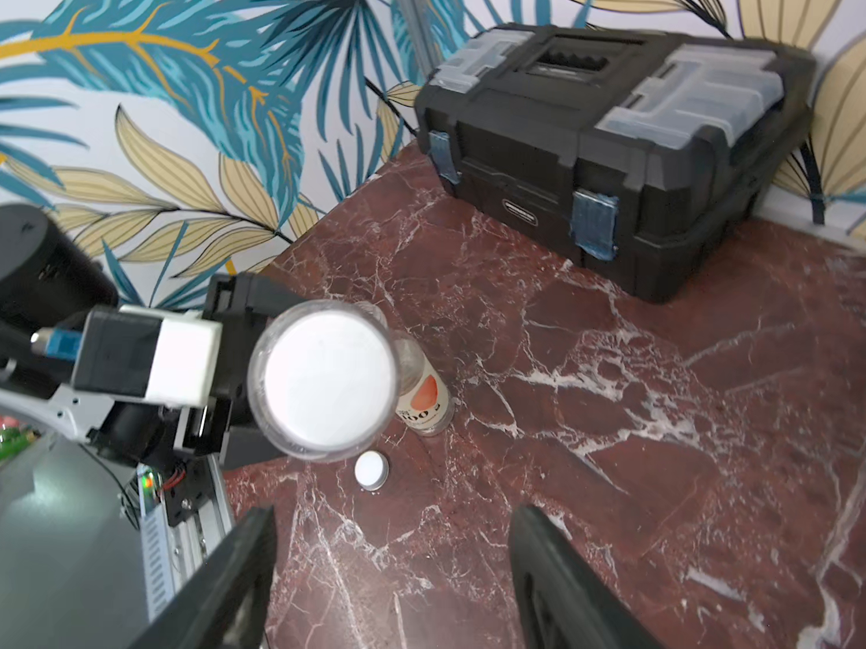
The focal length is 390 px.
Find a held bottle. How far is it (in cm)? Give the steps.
Pixel: (319, 451)
Edges: (247, 380), (399, 380)
Size in pixels = 399 - 247 = 152 px
Actual size ≈ 4.4 cm
Depth = focal length * actual size / size in pixels = 390 * 4.4 / 152 = 11.3 cm
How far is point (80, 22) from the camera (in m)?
0.54
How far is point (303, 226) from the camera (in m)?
0.88
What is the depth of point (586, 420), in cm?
40.9
